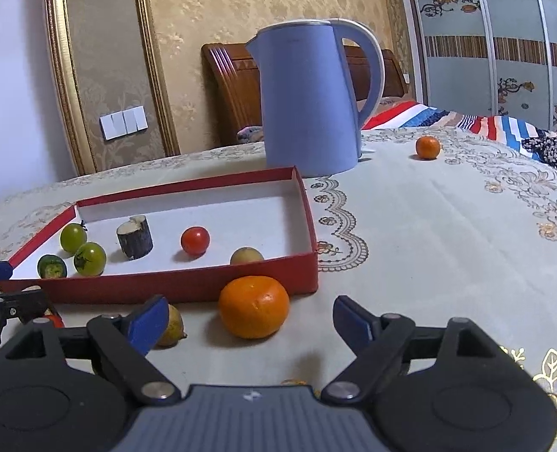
<question>Tell me the distance from the viewpoint to the surface at x=117, y=78. Measure in inches.</question>
<answer>37.2 in.</answer>
<question>Which one is closer to the lens, the surface at x=235, y=118 or the surface at x=29, y=148, in this image?</question>
<answer>The surface at x=29, y=148.</answer>
<question>I need to know: is the surface at x=475, y=180 over 10 in from the camera? Answer yes or no.</question>
<answer>Yes.</answer>
<question>Camera distance of the surface at x=430, y=39 in inches?</question>
<answer>109.1 in.</answer>
<question>I'd like the distance from the camera to the surface at x=217, y=431. Measure in inches.</question>
<answer>1.8 in.</answer>
<question>What depth does the camera see the surface at x=458, y=147 at in inches?</question>
<answer>20.4 in.</answer>
